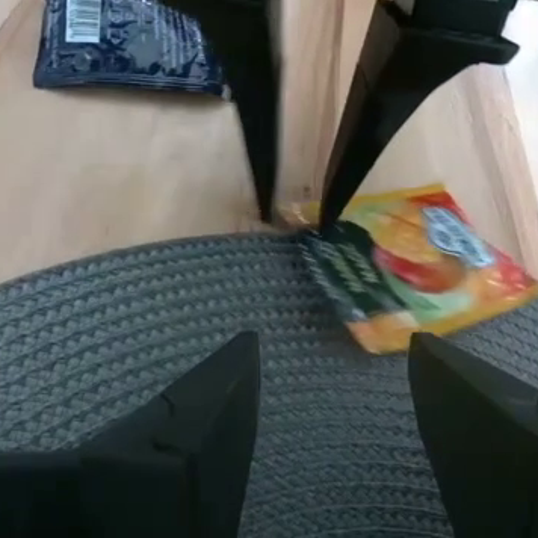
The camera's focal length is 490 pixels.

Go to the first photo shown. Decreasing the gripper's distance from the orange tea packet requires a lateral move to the right.
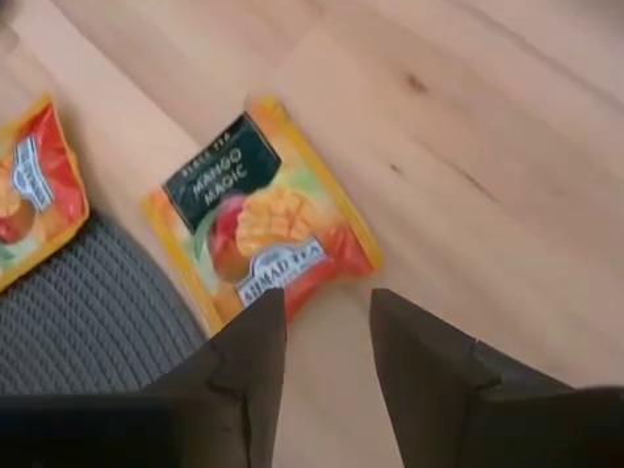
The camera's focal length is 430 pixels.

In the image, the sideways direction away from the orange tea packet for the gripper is right.
